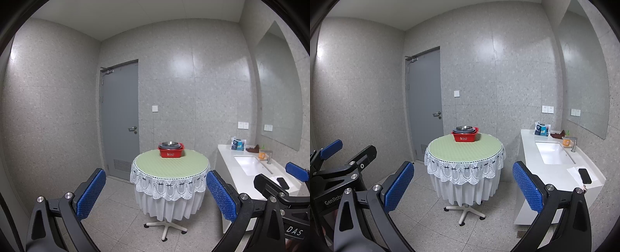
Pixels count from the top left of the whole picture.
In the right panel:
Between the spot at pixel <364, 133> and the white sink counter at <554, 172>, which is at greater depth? Farther: the spot at pixel <364, 133>
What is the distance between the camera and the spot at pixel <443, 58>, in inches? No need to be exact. Around 61 in.
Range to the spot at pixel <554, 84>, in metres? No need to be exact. About 1.06 m from the camera.
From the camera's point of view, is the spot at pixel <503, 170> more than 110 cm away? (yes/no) Yes.
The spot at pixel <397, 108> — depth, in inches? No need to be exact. Its depth is about 78 in.
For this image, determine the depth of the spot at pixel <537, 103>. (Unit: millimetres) I'd say 1213 mm.
